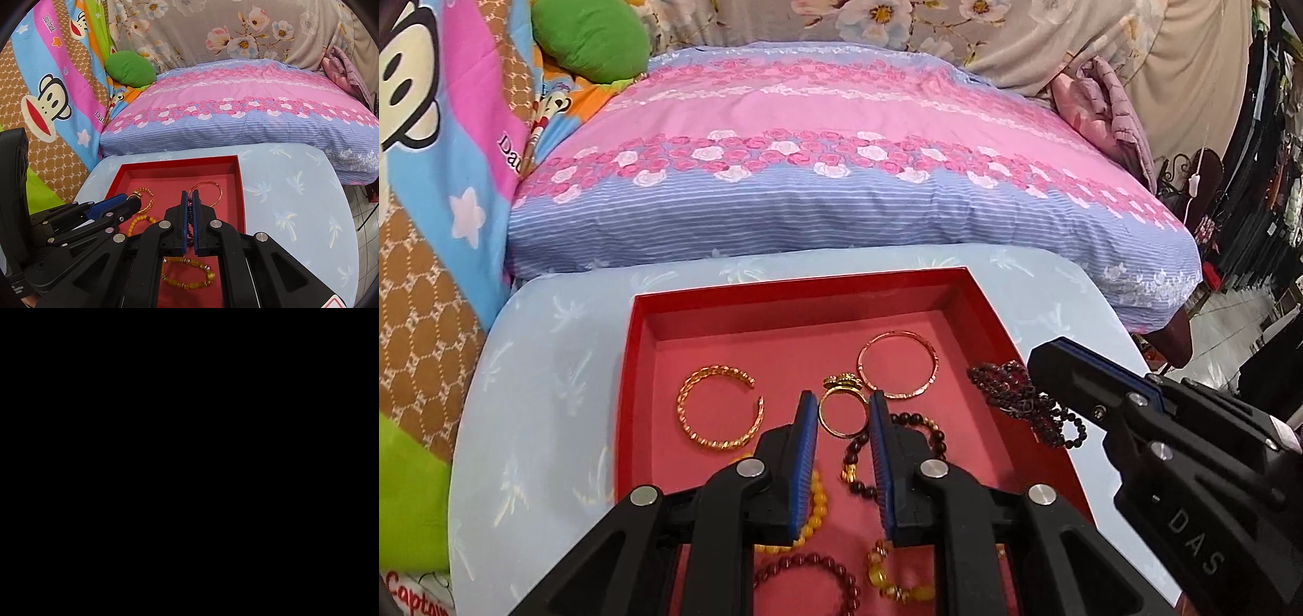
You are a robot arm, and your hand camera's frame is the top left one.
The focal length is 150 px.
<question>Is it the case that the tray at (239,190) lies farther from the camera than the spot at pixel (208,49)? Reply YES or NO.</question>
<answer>NO</answer>
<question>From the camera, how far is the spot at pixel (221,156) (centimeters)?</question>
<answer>Roughly 24.7 centimeters from the viewpoint.</answer>
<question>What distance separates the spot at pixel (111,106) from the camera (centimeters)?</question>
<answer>Roughly 57.1 centimeters.</answer>
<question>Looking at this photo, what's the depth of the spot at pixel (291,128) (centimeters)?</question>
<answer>Looks like 29.6 centimeters.</answer>
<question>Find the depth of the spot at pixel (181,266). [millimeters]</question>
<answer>172 millimeters or so.</answer>
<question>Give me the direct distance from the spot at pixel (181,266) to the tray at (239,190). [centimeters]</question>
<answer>14.4 centimeters</answer>
